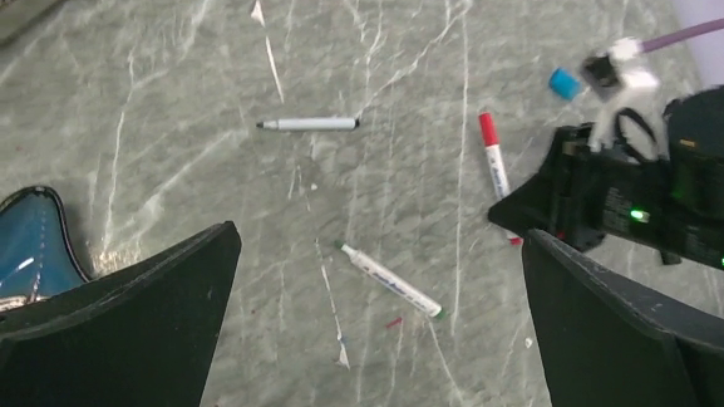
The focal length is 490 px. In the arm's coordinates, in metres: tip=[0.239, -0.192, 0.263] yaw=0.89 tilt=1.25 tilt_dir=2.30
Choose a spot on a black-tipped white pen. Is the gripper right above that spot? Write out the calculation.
Black-tipped white pen: at (339, 123)
Spot straight below the gripper: (245, 303)
Error right in the picture ≈ 0.061 m
Error up in the picture ≈ 0.154 m
Picture right, in the arm's axes = (cos(yaw), sin(yaw)) = (cos(0.89), sin(0.89)) = (0.629, 0.777)
Picture up, in the arm's axes = (-sin(yaw), cos(yaw)) = (-0.777, 0.629)
Move = error right · picture right + error up · picture up = 0.061 · (0.629, 0.777) + 0.154 · (-0.777, 0.629) = (-0.081, 0.144) m
New position = tip + move = (0.239, -0.192) + (-0.081, 0.144) = (0.158, -0.048) m
Distance to move = √((-0.081)² + 0.144²) = 0.165 m
Lined up (within 0.02 m)? 0.165 ≥ 0.02, so no
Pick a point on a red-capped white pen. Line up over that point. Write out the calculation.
Red-capped white pen: at (486, 123)
Spot straight below the gripper: (245, 303)
Error right in the picture ≈ 0.211 m
Error up in the picture ≈ 0.183 m
Picture right, in the arm's axes = (cos(yaw), sin(yaw)) = (cos(0.89), sin(0.89)) = (0.629, 0.777)
Picture up, in the arm's axes = (-sin(yaw), cos(yaw)) = (-0.777, 0.629)
Move = error right · picture right + error up · picture up = 0.211 · (0.629, 0.777) + 0.183 · (-0.777, 0.629) = (-0.009, 0.279) m
New position = tip + move = (0.239, -0.192) + (-0.009, 0.279) = (0.230, 0.087) m
Distance to move = √((-0.009)² + 0.279²) = 0.279 m
Lined up to begin with (within 0.02 m)? 0.279 ≥ 0.02, so no
